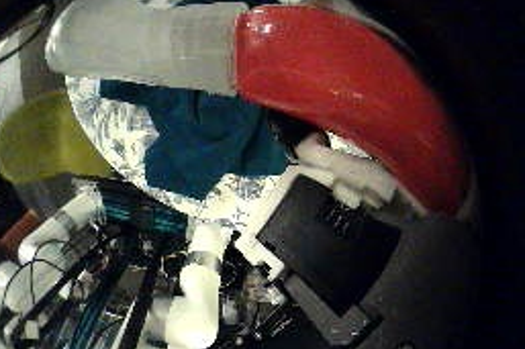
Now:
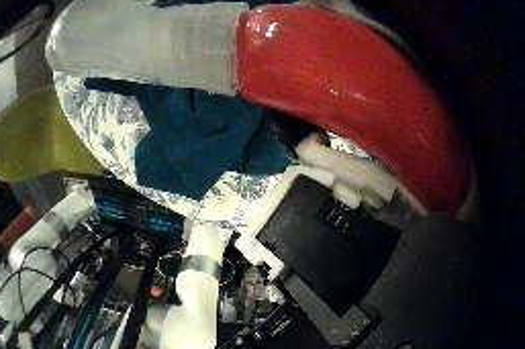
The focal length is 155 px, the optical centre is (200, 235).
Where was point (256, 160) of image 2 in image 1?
[256, 161]
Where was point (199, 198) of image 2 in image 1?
[201, 199]
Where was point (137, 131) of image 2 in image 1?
[147, 137]
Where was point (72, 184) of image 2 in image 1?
[81, 186]
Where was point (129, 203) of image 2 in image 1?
[136, 204]
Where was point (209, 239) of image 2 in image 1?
[211, 236]
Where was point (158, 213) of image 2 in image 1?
[163, 213]
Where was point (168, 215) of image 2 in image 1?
[172, 215]
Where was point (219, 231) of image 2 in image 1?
[220, 229]
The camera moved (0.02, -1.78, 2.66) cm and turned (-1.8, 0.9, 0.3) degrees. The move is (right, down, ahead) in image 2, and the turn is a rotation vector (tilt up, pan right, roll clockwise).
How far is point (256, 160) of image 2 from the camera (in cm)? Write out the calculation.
In image 1: (256, 161)
Lens distortion: too large to triangulate
Depth ~ 22.6 cm
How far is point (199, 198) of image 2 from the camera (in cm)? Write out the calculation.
In image 1: (201, 199)
Lens distortion: small
Corrected for the turn = (201, 199) rotated by (1.8, -0.9, -0.3) degrees = (198, 194)
Shift in y = 194 - 198 = -4 px, too small to triangulate
Depth ~ 31.4 cm
